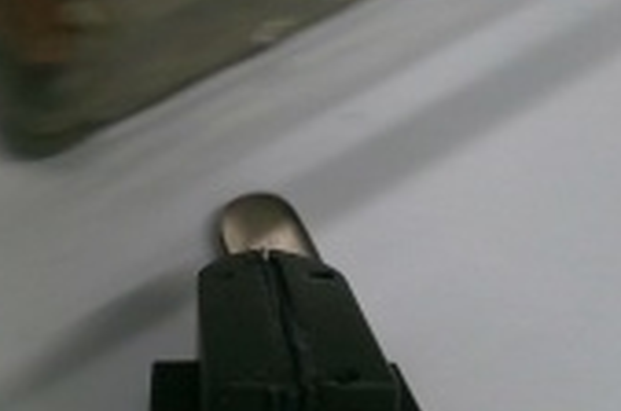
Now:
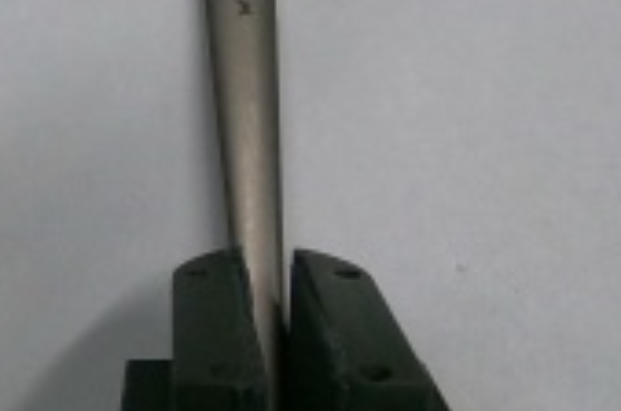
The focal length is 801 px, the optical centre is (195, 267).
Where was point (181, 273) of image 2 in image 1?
on the gripper
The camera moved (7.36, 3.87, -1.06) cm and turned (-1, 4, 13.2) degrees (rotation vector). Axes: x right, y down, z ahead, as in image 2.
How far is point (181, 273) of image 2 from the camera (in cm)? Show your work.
In image 1: it moves with the camera, so can't triangulate
Estimated depth ≈ 9.9 cm
